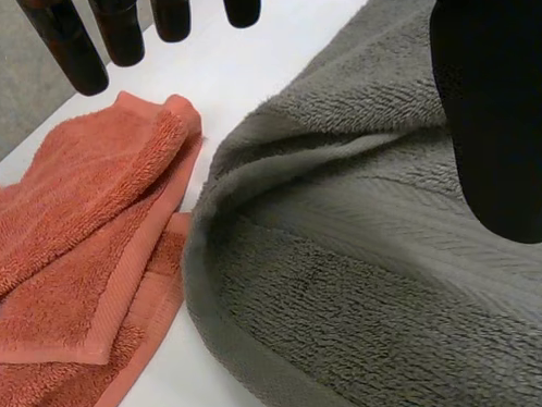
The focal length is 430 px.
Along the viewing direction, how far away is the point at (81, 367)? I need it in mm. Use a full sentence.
The point at (81, 367) appears at a camera distance of 205 mm.

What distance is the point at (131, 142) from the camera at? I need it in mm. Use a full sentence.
Judging by eye, the point at (131, 142) is 346 mm from the camera.

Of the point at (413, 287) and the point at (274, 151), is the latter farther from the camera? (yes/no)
yes

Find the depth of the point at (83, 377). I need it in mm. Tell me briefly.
The depth at the point at (83, 377) is 205 mm.

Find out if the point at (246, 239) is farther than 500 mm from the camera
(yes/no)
no

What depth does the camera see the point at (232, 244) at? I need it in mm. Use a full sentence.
Along the camera's viewing axis, the point at (232, 244) is 220 mm out.

